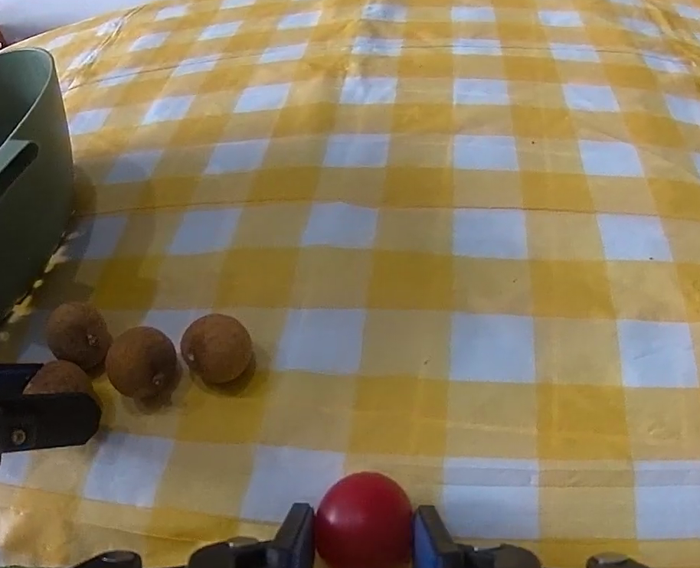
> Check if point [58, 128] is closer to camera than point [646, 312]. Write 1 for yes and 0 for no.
0
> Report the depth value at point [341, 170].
The camera's distance to point [341, 170] comes out to 27.4 centimeters.
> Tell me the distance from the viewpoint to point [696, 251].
Point [696, 251] sits 21.7 centimeters from the camera.
